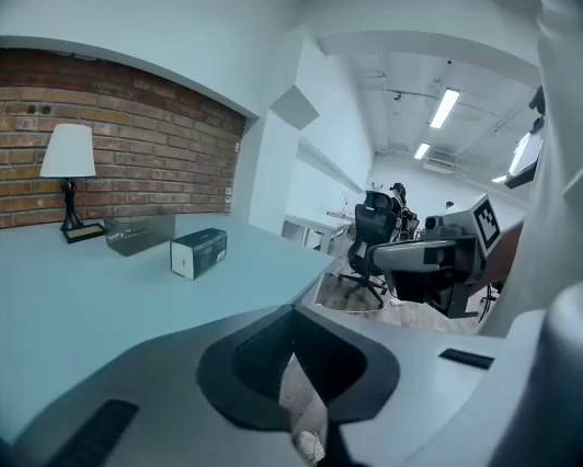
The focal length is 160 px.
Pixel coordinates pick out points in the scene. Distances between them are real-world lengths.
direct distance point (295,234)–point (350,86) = 242 cm.
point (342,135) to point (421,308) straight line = 252 cm.
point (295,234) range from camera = 210 cm.
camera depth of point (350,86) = 192 cm.
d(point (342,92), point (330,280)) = 249 cm.
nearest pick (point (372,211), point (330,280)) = Point (372,211).
